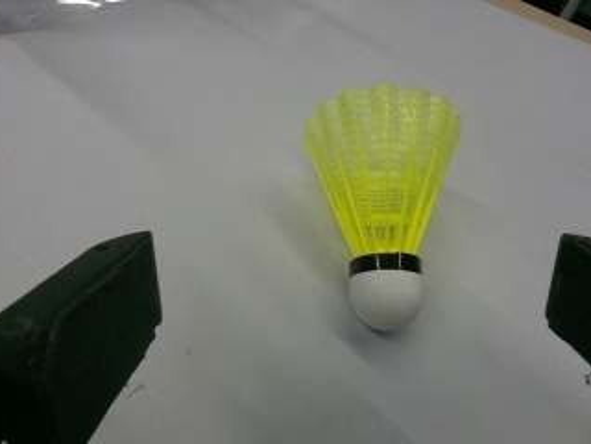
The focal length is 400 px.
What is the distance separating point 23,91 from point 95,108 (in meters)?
0.04

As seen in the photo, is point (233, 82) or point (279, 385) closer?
point (279, 385)

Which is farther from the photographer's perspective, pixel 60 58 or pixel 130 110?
pixel 60 58

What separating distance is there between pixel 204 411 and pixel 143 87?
17.5 centimetres

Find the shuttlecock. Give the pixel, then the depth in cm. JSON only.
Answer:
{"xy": [385, 202], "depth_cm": 14.0}

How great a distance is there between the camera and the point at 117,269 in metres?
0.07

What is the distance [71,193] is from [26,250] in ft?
0.10

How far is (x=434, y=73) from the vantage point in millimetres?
259

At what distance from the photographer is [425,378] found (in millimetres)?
140

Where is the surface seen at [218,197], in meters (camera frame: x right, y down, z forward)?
(-0.034, -0.011, 0.183)

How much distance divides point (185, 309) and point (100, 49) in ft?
0.60

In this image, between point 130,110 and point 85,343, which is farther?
point 130,110

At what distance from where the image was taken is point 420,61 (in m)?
0.27

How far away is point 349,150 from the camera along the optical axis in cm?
14.8

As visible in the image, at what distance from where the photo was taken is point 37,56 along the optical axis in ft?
0.78

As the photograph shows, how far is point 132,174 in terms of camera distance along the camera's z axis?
18.8 centimetres

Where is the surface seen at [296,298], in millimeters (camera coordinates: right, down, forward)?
(1, 30, 155)

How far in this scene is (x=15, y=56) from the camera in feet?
0.77
